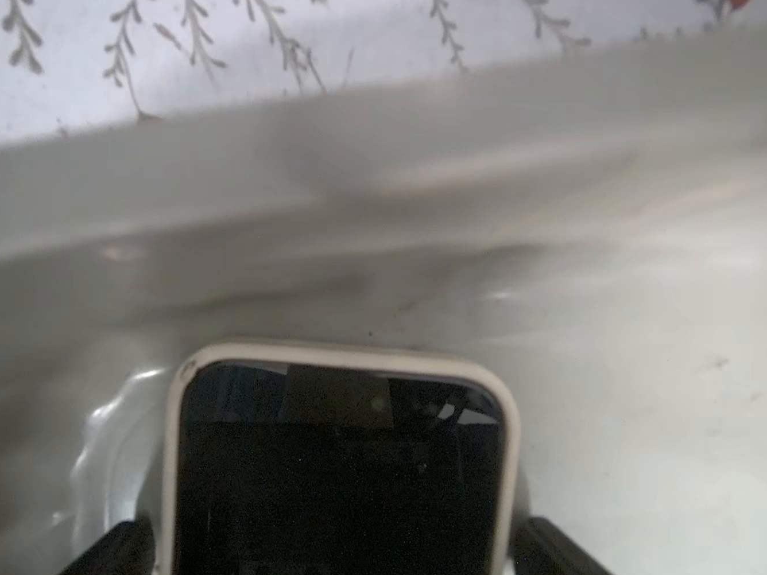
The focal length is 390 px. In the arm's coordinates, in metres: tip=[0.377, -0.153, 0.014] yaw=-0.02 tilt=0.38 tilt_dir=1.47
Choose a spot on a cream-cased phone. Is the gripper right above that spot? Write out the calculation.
Cream-cased phone: pixel (337, 513)
Going straight down, the gripper lands at: (326, 538)
Offset right in the picture ≈ 0.002 m
Offset up in the picture ≈ 0.009 m
Picture right, in the arm's axes = (cos(yaw), sin(yaw)) = (cos(-0.02), sin(-0.02)) = (1.000, -0.020)
Picture up, in the arm's axes = (-sin(yaw), cos(yaw)) = (0.020, 1.000)
Move = offset right × picture right + offset up × picture up = 0.002 × (1.000, -0.020) + 0.009 × (0.020, 1.000) = (0.002, 0.009) m
Goal = tip + move = (0.377, -0.153) + (0.002, 0.009) = (0.379, -0.144) m
Length of the move = √(0.002² + 0.009²) = 0.009 m
Lined up (within 0.02 m)? 0.009 < 0.02, so yes
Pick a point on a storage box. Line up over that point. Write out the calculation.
Storage box: pixel (193, 215)
Going straight down, the gripper lands at: (326, 538)
Offset right in the picture ≈ -0.031 m
Offset up in the picture ≈ 0.074 m
Picture right, in the arm's axes = (cos(yaw), sin(yaw)) = (cos(-0.02), sin(-0.02)) = (1.000, -0.020)
Picture up, in the arm's axes = (-sin(yaw), cos(yaw)) = (0.020, 1.000)
Move = offset right × picture right + offset up × picture up = -0.031 × (1.000, -0.020) + 0.074 × (0.020, 1.000) = (-0.030, 0.075) m
Goal = tip + move = (0.377, -0.153) + (-0.030, 0.075) = (0.347, -0.078) m
Length of the move = √((-0.030)² + 0.075²) = 0.081 m
Lined up before moving (within 0.02 m)? 0.081 ≥ 0.02, so no
